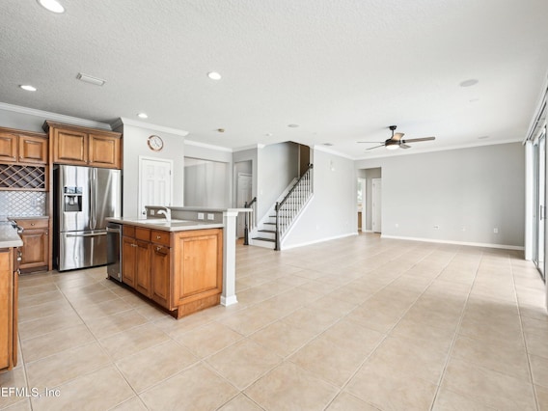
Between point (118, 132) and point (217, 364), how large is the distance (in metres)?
4.89

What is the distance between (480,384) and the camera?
1.82m

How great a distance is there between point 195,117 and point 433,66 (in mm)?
3770

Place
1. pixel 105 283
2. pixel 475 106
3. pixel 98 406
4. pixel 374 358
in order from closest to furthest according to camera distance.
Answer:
pixel 98 406 < pixel 374 358 < pixel 105 283 < pixel 475 106

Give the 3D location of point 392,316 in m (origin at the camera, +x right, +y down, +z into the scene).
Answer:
(1.23, 1.16, 2.85)

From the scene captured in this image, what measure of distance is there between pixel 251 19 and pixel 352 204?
8.19 m

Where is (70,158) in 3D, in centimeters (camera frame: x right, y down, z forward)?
(-349, -80, 443)

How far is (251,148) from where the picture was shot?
7.65 meters

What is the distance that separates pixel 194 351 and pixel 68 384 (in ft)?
2.69

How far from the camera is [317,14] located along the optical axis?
228 cm

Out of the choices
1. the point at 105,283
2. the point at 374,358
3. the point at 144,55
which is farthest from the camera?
the point at 105,283

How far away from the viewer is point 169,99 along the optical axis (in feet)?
13.4

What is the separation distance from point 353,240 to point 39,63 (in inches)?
311

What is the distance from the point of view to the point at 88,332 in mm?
2355

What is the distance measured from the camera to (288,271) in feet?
15.0

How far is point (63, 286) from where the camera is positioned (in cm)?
358

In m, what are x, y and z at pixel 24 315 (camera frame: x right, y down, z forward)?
(-2.57, 1.14, 2.63)

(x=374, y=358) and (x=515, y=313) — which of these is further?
(x=515, y=313)

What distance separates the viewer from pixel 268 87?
368 centimetres

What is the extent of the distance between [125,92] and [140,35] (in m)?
1.55

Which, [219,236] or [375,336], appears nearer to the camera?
[375,336]

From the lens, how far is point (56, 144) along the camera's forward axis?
4303mm

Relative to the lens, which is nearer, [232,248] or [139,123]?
[232,248]
